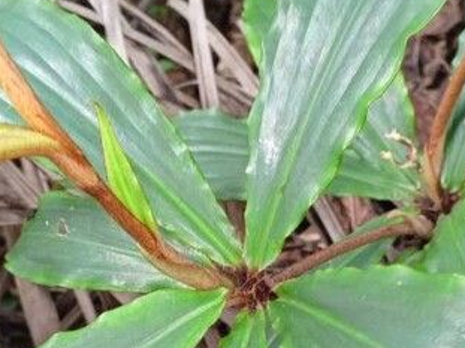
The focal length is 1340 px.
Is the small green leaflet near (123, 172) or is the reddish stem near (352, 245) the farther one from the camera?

The reddish stem.

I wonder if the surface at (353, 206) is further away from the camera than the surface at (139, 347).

Yes.

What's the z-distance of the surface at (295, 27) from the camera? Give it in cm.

56.4 cm.

